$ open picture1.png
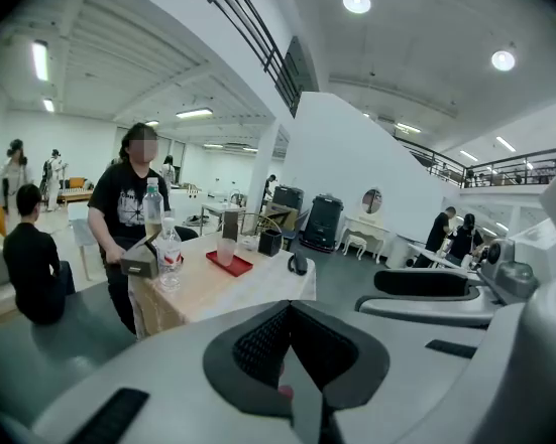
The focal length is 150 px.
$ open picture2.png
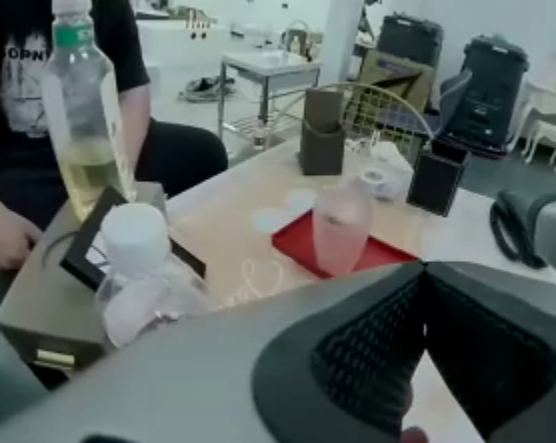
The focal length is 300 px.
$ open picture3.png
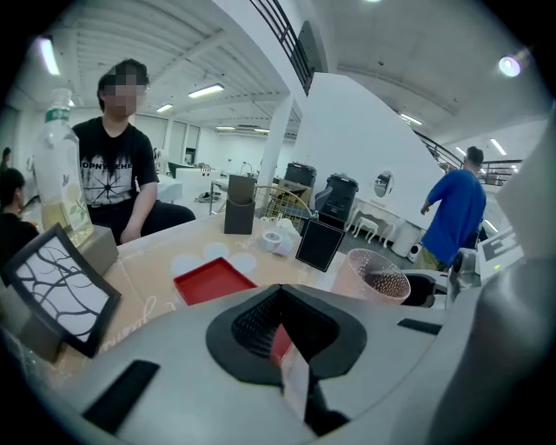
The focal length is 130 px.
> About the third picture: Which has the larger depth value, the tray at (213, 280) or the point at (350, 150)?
The point at (350, 150)
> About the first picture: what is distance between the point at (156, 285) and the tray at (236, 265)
31 centimetres
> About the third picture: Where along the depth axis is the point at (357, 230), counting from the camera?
239 centimetres
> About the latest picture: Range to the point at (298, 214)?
151 centimetres
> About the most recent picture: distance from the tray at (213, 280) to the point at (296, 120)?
435 centimetres
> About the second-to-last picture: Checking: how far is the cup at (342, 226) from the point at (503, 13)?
311 centimetres
